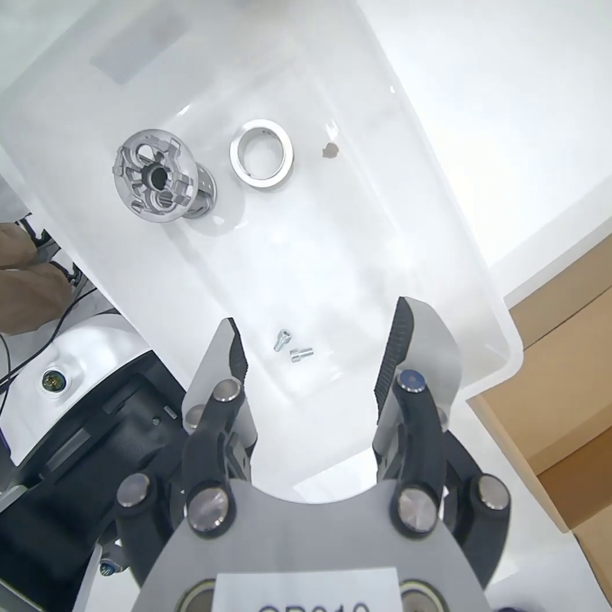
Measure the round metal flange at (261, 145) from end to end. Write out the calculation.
Physical span: about 5.4 cm
Opposite edges: (261, 119), (261, 188)
Span in pixels = 188 - 119 = 69 px
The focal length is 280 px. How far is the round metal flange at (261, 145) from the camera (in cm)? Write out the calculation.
Depth = focal length * physical span / span in pixels = 280 * 5.4 / 69 = 21.9 cm
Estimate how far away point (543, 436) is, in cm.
27.5
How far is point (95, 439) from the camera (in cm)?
54.9
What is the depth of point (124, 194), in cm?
18.2
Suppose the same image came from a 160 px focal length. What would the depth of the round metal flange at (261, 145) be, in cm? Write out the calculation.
Depth = focal length * physical span / span in pixels = 160 * 5.4 / 69 = 12.5 cm
